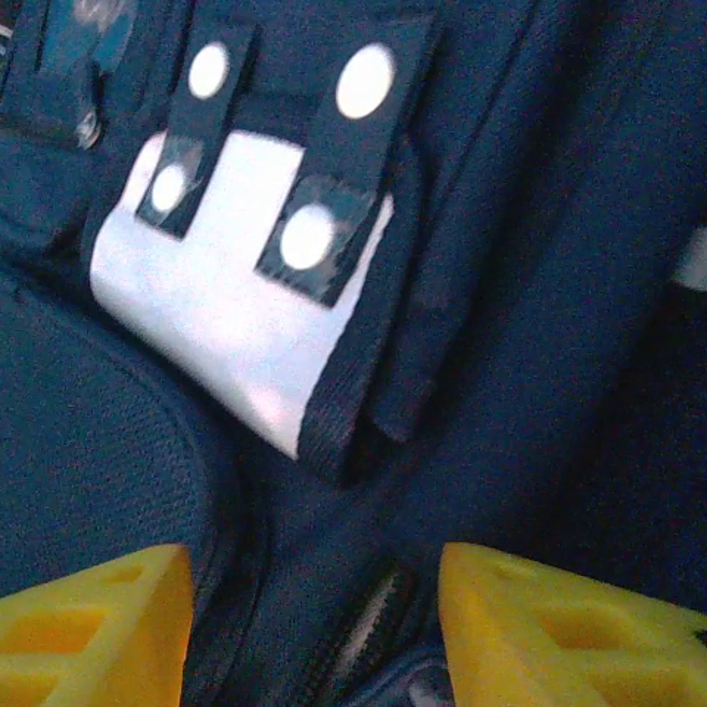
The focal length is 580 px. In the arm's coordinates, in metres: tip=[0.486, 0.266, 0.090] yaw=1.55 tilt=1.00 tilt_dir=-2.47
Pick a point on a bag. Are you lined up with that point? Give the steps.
Bag: pixel (53, 398)
Spot straight below the gripper: (385, 564)
Error right in the picture ≈ -0.094 m
Error up in the picture ≈ 0.040 m
Picture right, in the arm's axes = (cos(yaw), sin(yaw)) = (cos(1.55), sin(1.55)) = (0.021, 1.000)
Picture up, in the arm's axes = (-sin(yaw), cos(yaw)) = (-1.000, 0.021)
Move = error right * picture right + error up * picture up = -0.094 * (0.021, 1.000) + 0.040 * (-1.000, 0.021) = (-0.042, -0.093) m
New position = tip + move = (0.486, 0.266) + (-0.042, -0.093) = (0.444, 0.173) m
Distance to move = sqrt((-0.042)^2 + (-0.093)^2) = 0.102 m
Lined up (within 0.02 m)? 0.102 >= 0.02, so no
